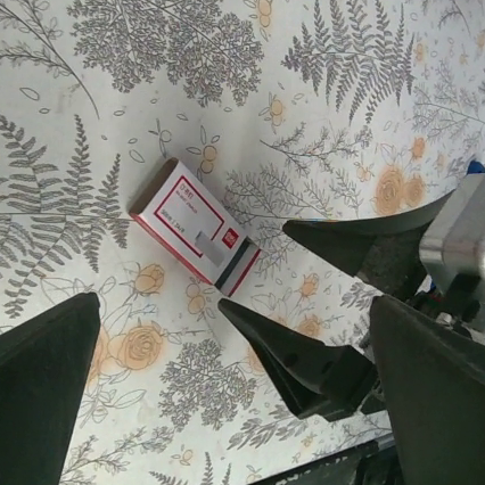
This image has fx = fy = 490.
How wide is the white-and-red box from the gripper's point of view?
1) 4 cm
2) 2 cm
1)
